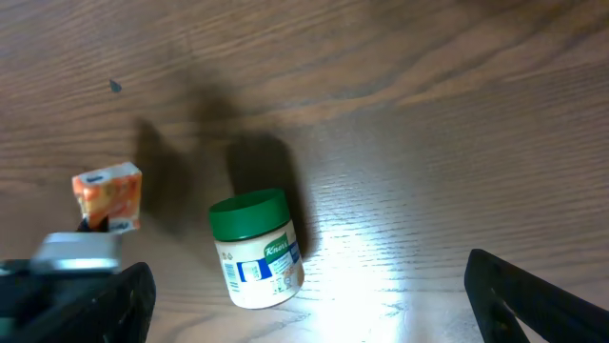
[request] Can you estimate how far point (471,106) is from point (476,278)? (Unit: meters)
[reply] 0.178 m
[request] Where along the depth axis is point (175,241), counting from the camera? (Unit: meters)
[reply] 0.332 m
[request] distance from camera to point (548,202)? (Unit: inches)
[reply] 8.9 in
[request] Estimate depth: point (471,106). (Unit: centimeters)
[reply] 22.9 cm
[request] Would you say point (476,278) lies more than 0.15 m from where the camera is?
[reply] nope
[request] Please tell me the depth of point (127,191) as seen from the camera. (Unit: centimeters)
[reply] 28.5 cm
